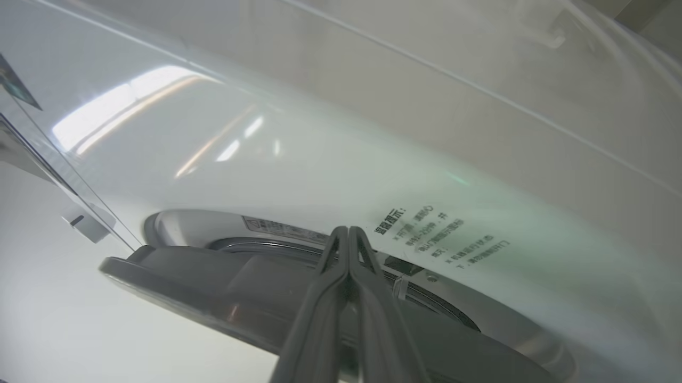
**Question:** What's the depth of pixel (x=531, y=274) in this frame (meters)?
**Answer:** around 0.126 meters

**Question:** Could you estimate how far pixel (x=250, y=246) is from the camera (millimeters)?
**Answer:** around 239 millimeters

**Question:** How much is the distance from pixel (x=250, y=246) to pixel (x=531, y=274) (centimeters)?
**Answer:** around 20.8 centimeters

